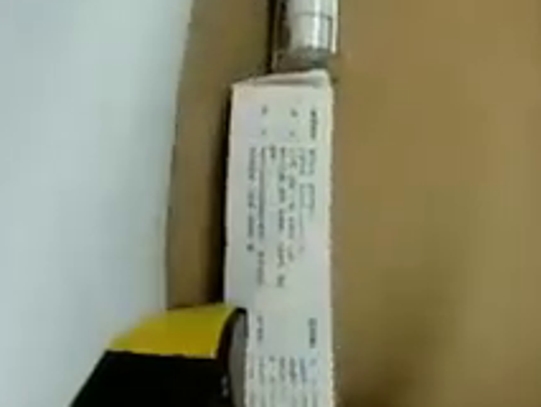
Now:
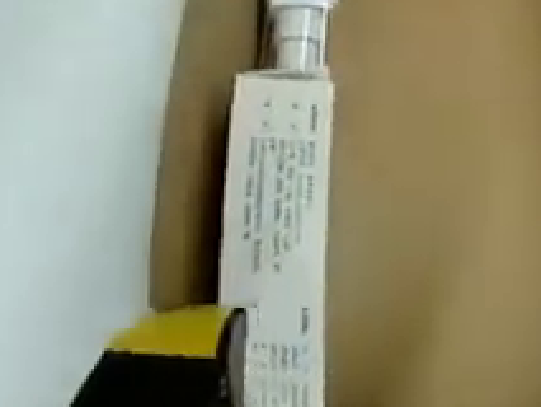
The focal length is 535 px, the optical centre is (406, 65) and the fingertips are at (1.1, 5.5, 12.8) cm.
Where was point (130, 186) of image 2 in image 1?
[140, 183]
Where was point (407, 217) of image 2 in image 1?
[419, 203]
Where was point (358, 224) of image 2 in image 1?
[365, 222]
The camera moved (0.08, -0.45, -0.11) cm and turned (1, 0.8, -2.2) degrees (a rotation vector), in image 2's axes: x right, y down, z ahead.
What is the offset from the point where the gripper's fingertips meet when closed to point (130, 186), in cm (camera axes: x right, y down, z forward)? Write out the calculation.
Match in image 1: (140, 183)
Lens distortion: too large to triangulate
Depth by eye ≈ 18.8 cm
Right of the camera ≈ -10.9 cm
Down from the camera ≈ 4.8 cm
From the fingertips = (right, down, depth) - fingertips = (-10.9, 4.8, 18.8) - (1.1, 5.5, 12.8) = (-12.0, -0.7, 6.0) cm
Is that point where the fingertips would close? no
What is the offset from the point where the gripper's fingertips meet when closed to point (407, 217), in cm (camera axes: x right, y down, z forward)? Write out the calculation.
Match in image 1: (419, 203)
Lens distortion: small
Without the rotation = (419, 203) rotated by (-1, -0.8, 2.2) degrees = (406, 213)
Parallax in y = 213 - 217 = -4 px, too small to triangulate
Depth by eye ≈ 19.2 cm
Right of the camera = (x - centre x) × depth / focal length = (407 - 406) × 19.2 / 535 = 0.0 cm
Down from the camera = (y - centre y) × depth / focal length = (217 - 65) × 19.2 / 535 = 5.5 cm
From the fingertips = (right, down, depth) - fingertips = (0.0, 5.5, 19.2) - (1.1, 5.5, 12.8) = (-1.1, 0.0, 6.4) cm
Is that point where the fingertips would close? no
